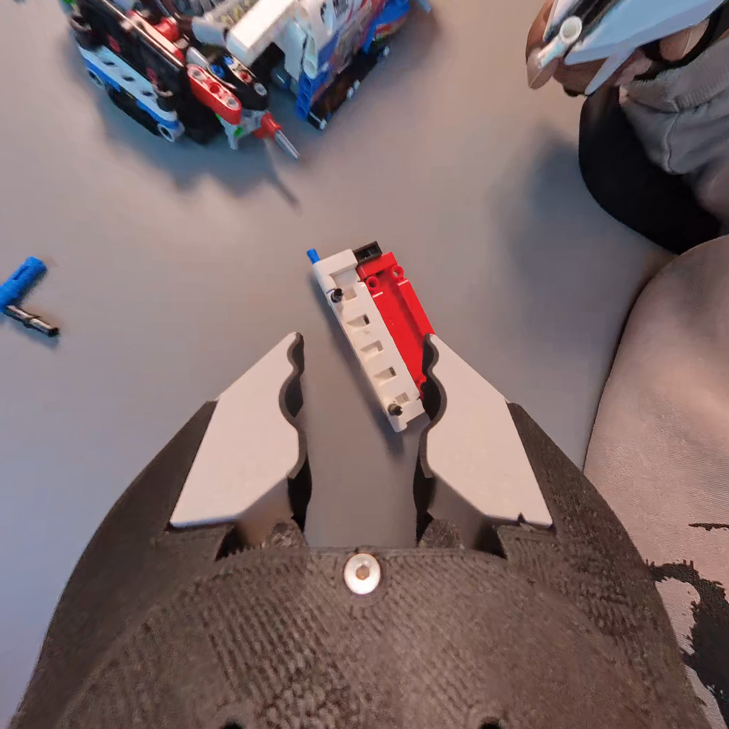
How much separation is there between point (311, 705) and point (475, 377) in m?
0.088

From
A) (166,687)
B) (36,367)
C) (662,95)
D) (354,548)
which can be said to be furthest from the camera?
(662,95)

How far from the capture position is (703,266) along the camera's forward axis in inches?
9.17

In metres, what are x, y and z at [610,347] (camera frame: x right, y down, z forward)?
(0.202, -0.014, 0.252)

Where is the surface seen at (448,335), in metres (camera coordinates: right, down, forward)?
(0.054, -0.019, 0.194)

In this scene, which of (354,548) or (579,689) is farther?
(354,548)

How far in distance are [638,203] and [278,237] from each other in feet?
1.018

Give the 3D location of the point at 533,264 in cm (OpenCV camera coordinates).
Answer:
(12.7, -7.6, 23.0)

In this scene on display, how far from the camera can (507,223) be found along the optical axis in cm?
22.6

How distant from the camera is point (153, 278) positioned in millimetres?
138

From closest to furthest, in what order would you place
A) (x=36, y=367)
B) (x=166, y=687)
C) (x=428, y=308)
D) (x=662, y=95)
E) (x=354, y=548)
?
1. (x=166, y=687)
2. (x=36, y=367)
3. (x=354, y=548)
4. (x=428, y=308)
5. (x=662, y=95)

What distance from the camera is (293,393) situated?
0.338 feet

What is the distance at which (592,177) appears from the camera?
26.2cm

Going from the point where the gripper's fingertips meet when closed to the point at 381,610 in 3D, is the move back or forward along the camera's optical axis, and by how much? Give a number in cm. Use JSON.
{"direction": "back", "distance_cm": 10.7}

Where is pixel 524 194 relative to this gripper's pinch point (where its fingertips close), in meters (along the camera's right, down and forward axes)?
(0.123, -0.117, 0.084)

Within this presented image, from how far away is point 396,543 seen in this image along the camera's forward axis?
164 millimetres

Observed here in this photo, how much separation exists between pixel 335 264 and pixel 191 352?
8.1 centimetres

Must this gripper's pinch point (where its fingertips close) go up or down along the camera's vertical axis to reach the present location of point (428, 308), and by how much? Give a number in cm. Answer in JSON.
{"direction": "up", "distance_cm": 2.0}

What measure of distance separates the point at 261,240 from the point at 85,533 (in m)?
0.146

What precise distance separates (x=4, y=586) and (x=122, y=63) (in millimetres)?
205

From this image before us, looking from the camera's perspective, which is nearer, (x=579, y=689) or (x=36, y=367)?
(x=579, y=689)

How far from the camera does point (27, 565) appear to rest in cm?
11.1

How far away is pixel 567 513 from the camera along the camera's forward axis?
6.3 centimetres

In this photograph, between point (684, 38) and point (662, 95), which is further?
point (662, 95)

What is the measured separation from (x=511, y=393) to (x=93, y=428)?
0.737ft

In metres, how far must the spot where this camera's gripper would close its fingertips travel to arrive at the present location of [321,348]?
0.026

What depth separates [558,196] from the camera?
9.89 inches
